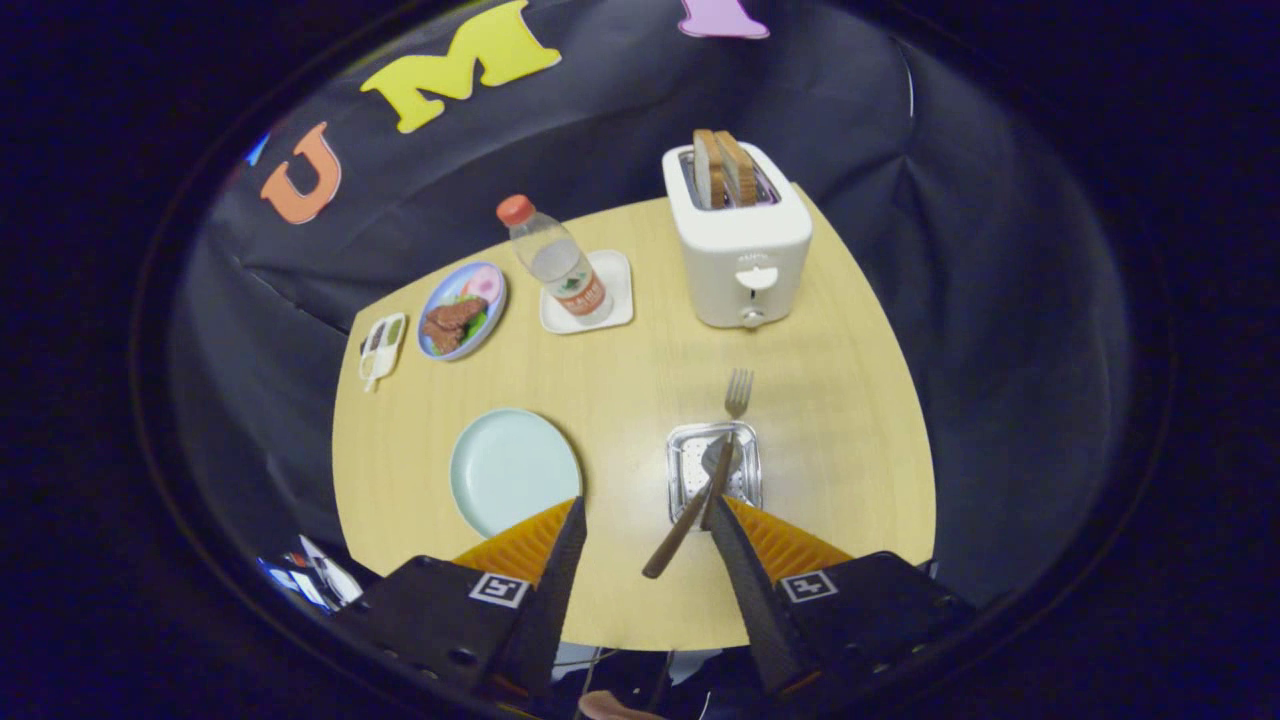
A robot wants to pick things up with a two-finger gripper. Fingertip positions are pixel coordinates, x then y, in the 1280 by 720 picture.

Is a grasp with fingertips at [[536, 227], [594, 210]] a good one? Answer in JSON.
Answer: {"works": false, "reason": "finger_hits_object"}

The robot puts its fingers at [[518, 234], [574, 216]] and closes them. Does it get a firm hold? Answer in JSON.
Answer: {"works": false, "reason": "finger_hits_object"}

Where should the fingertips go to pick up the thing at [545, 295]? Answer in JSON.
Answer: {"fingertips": [[501, 229], [551, 212]]}

